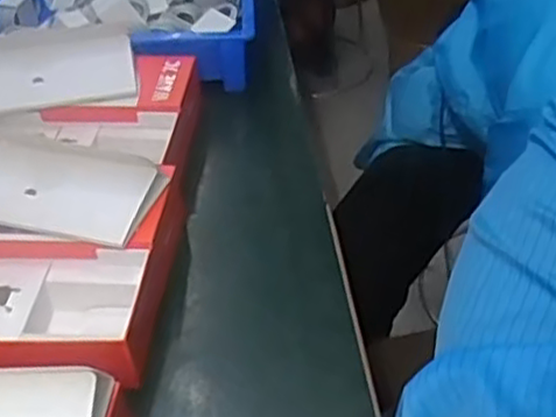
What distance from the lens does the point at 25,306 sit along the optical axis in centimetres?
54.1

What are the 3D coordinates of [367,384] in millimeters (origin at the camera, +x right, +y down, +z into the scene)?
(63, 122, 511)

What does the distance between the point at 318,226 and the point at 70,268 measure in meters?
0.206

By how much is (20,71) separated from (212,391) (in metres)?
0.372

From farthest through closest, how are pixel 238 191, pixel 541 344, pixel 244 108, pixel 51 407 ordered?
1. pixel 244 108
2. pixel 238 191
3. pixel 51 407
4. pixel 541 344

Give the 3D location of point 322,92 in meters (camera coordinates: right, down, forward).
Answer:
(0.146, -0.376, 2.384)

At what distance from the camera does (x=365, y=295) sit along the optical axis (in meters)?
1.041

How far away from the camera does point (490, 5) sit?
0.851 metres

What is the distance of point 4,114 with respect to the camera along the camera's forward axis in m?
0.699

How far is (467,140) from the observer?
100.0cm

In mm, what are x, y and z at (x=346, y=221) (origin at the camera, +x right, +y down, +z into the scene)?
(100, 19, 1052)

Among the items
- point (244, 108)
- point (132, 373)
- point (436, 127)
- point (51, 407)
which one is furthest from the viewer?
point (436, 127)

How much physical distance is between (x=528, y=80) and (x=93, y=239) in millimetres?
522

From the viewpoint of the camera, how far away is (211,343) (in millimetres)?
552

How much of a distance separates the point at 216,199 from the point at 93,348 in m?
0.205

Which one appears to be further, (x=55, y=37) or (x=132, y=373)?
(x=55, y=37)

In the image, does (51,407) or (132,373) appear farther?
(132,373)

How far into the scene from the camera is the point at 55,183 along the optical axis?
578 mm

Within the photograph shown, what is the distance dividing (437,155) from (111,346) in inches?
24.88

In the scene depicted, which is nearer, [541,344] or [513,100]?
[541,344]

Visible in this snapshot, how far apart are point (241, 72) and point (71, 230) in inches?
11.96

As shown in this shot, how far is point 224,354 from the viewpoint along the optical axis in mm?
540

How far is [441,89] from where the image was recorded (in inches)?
39.08
